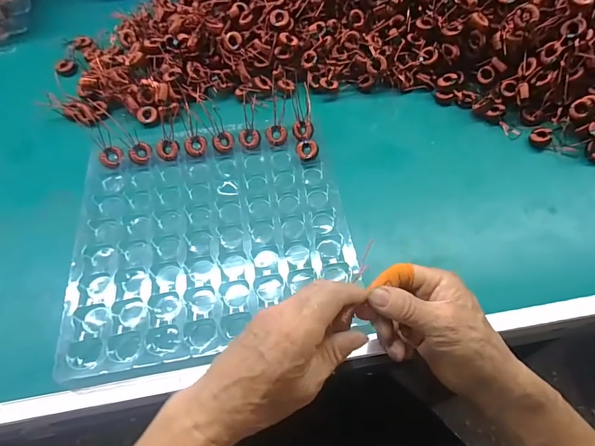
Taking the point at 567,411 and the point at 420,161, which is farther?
the point at 420,161

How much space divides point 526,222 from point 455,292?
0.638ft

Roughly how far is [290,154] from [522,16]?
324 millimetres

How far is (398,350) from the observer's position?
0.288 meters

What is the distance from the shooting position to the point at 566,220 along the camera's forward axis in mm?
419

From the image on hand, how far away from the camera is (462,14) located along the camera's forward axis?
0.490 m

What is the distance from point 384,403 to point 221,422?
15.61 inches

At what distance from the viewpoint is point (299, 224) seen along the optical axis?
0.428 m

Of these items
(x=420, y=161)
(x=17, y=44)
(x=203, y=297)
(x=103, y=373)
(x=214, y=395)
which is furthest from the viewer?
(x=17, y=44)

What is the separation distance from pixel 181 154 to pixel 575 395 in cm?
109.8

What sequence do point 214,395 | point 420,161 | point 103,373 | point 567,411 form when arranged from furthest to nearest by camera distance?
point 420,161 → point 103,373 → point 567,411 → point 214,395

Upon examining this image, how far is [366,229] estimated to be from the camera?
42.5 centimetres

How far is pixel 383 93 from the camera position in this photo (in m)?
0.546

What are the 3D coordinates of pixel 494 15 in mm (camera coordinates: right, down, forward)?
(258, -271, 487)

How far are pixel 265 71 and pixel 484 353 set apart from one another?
45.8 cm

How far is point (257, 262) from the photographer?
40.7 cm

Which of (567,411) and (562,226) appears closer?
(567,411)

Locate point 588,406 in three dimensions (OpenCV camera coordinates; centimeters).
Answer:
(72.8, 45.8, 91.8)

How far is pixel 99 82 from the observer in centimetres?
52.4

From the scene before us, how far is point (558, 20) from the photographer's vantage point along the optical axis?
17.64 inches

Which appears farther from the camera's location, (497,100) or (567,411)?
(497,100)

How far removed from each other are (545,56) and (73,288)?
599mm

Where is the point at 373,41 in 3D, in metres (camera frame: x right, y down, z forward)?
(0.109, -0.259, 0.539)
